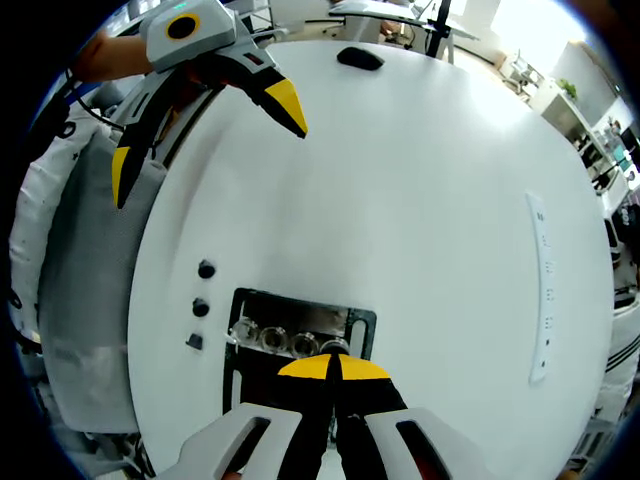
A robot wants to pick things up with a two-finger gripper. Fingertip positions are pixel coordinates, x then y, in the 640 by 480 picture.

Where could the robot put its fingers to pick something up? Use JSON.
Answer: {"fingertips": [[195, 268], [224, 268]]}

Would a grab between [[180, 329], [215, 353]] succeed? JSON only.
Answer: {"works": true}

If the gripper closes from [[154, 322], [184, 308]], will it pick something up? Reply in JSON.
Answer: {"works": false, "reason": "misses"}

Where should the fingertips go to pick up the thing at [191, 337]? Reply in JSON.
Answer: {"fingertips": [[179, 349], [214, 332]]}

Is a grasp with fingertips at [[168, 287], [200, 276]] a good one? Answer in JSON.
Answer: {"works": false, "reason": "misses"}

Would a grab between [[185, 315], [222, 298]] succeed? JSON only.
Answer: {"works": true}

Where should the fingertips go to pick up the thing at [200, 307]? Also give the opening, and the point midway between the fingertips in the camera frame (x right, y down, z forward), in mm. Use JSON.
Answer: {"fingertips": [[189, 310], [216, 303]], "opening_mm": 37, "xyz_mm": [-133, 52, 188]}

